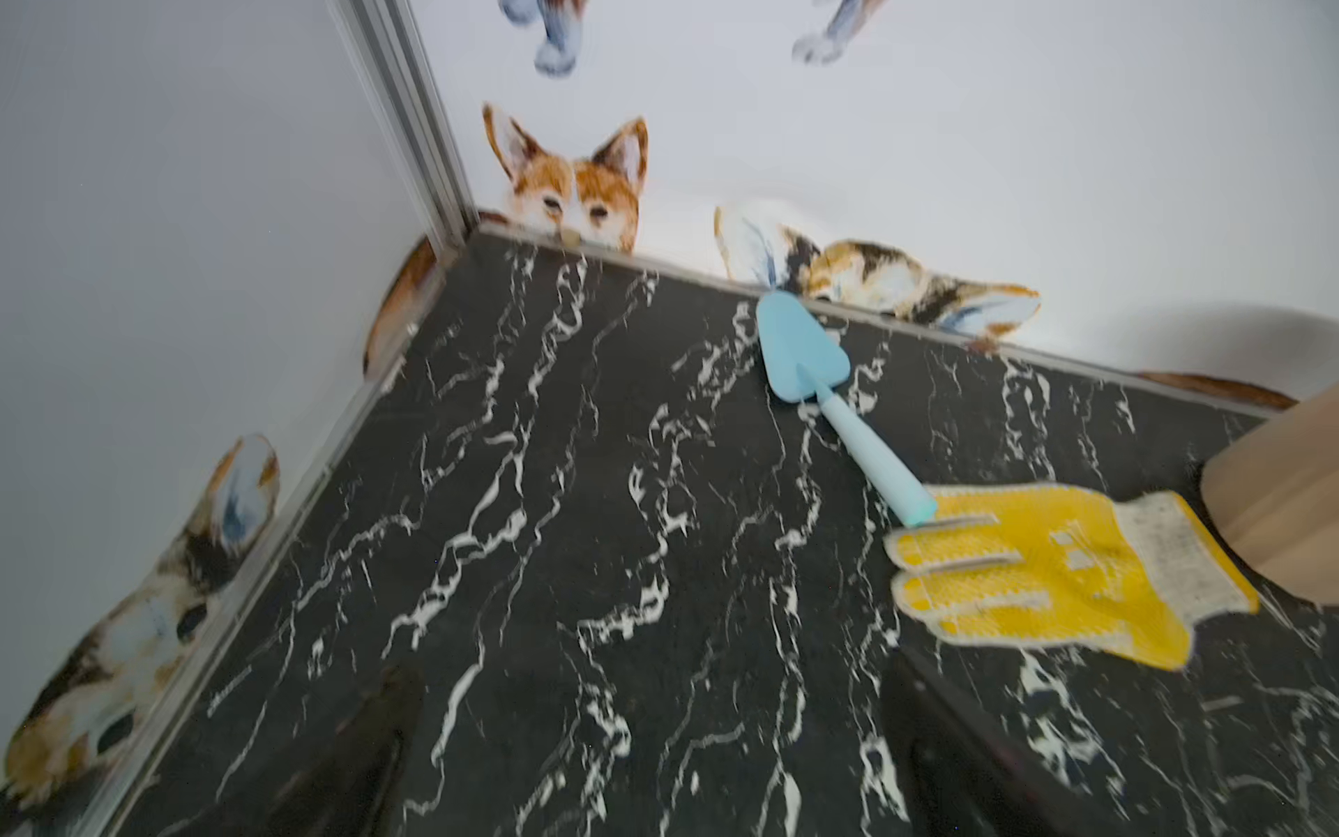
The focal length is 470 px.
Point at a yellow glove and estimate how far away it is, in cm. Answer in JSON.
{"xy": [1034, 565], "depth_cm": 30.1}
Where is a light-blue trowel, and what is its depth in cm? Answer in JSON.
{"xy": [806, 361], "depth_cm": 37.3}
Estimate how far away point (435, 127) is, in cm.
39.3
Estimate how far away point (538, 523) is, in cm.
32.0
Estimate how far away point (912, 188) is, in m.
0.355
